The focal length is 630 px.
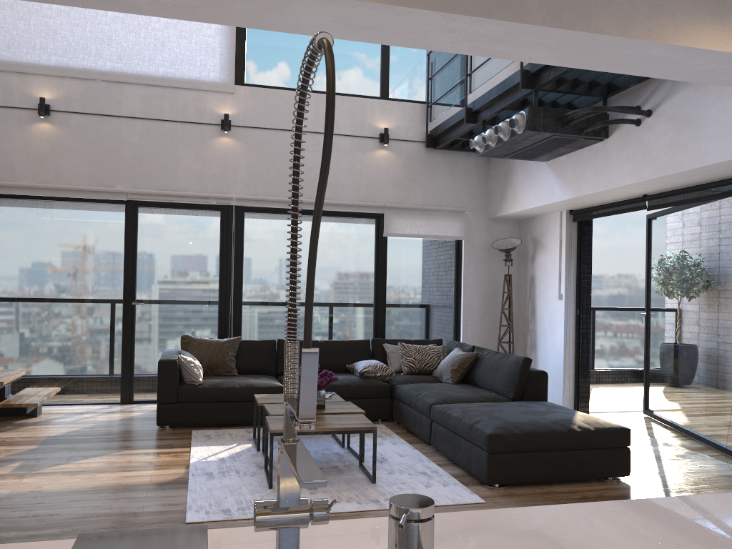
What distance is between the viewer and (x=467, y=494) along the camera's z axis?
3.72 m

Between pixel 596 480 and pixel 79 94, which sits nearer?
pixel 596 480

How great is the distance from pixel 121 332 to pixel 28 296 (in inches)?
36.4

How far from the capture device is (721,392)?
5023mm

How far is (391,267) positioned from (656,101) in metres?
3.30

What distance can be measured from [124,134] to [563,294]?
470 centimetres

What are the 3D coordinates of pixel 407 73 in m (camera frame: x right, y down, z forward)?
(0.46, -2.38, 7.14)

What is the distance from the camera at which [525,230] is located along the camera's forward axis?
23.8 ft

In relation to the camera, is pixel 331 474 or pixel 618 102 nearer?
pixel 331 474

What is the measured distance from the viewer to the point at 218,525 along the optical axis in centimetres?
316

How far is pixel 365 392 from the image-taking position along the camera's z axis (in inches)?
223

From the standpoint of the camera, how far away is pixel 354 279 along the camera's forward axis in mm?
6995

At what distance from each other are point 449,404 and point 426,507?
12.2ft

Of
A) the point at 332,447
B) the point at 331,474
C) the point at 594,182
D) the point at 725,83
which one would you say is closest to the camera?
the point at 725,83

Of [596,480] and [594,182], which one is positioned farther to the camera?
[594,182]

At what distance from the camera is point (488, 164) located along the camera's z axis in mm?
7311

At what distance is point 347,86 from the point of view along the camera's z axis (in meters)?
6.97

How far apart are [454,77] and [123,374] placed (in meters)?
4.48

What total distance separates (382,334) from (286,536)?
6.06 m

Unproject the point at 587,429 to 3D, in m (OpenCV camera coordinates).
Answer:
(1.40, 0.92, 4.00)

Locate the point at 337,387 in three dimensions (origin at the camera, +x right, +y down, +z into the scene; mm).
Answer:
(-250, 917, 5611)

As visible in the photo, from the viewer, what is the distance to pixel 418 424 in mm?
5034

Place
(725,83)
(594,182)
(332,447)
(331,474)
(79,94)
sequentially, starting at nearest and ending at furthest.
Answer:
(725,83), (331,474), (332,447), (594,182), (79,94)
